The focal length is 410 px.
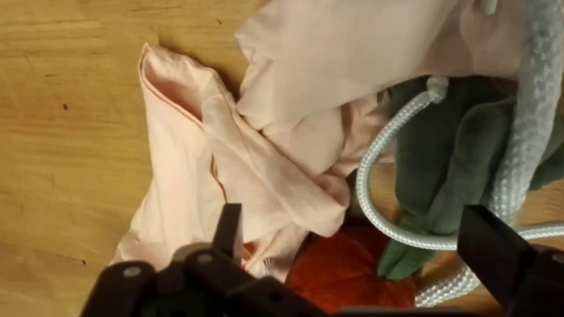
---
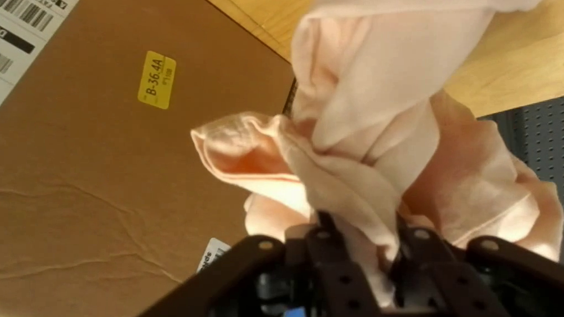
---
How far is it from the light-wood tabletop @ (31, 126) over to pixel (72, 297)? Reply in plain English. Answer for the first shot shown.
I'd say 0.21 m.
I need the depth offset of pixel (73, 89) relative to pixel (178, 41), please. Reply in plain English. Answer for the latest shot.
Looks like -0.07 m.
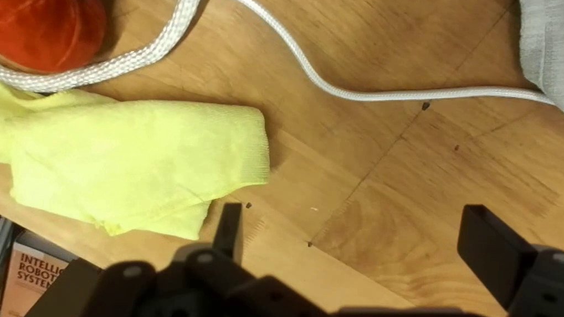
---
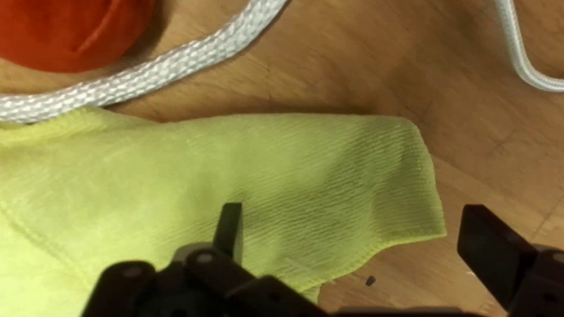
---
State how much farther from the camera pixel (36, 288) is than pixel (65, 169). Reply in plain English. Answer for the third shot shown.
It's 0.59 m farther away.
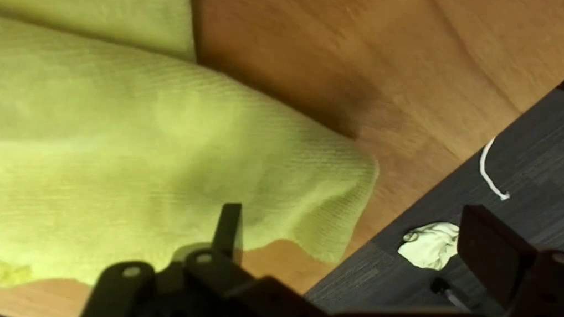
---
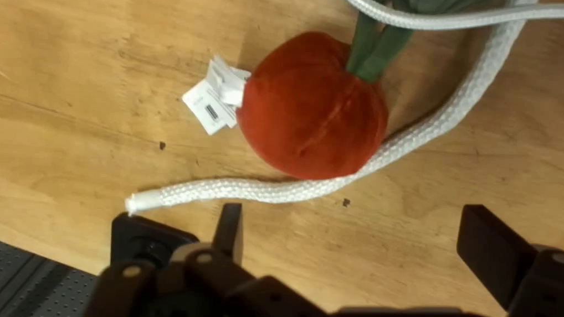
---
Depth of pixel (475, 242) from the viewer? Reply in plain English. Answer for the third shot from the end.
I'd say 0.15 m.
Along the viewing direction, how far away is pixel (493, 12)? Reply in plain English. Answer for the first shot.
Maybe 0.18 m.
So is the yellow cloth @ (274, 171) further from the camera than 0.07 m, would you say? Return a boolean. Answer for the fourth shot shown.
true
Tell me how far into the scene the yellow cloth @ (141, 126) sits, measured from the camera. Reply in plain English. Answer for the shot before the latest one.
That's 0.13 m.
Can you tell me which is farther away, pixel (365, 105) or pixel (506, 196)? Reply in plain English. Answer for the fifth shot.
That's pixel (506, 196).
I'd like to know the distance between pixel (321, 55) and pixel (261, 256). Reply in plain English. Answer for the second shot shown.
~0.09 m
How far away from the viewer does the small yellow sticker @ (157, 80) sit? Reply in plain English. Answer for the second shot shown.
0.34 m or so.
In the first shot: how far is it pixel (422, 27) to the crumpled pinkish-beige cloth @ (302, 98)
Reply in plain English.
Best guess: 0.06 m.
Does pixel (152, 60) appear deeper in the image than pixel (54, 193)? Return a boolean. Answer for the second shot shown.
true
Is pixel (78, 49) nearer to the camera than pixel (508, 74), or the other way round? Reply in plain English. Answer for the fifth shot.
The closer one is pixel (78, 49).
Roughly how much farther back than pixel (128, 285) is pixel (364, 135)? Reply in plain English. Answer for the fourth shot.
Around 0.07 m deeper.
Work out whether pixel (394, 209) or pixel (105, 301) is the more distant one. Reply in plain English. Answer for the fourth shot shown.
Looks like pixel (394, 209).
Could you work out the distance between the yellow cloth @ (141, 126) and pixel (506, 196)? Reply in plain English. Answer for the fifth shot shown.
My estimate is 1.59 m.
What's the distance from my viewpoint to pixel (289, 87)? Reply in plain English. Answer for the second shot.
Roughly 0.43 m.
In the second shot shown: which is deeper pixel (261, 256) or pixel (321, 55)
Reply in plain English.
Pixel (321, 55) is the farther one.
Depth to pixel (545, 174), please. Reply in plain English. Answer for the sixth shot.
0.25 m.
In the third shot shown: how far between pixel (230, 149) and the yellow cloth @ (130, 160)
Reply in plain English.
That's roughly 0.07 m.
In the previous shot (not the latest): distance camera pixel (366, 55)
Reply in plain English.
Roughly 0.16 m from the viewpoint.
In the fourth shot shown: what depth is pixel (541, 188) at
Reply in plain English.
Its depth is about 0.21 m.
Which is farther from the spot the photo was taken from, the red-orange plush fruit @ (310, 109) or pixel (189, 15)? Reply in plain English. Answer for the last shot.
It's pixel (189, 15).
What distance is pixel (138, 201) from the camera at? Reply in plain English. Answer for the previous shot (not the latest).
That's 0.15 m.
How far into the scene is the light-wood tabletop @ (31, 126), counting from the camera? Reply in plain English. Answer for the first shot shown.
Roughly 0.33 m.
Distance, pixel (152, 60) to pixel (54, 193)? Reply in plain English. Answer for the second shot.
Roughly 0.14 m.
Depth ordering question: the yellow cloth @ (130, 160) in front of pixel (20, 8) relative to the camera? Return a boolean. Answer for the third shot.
false
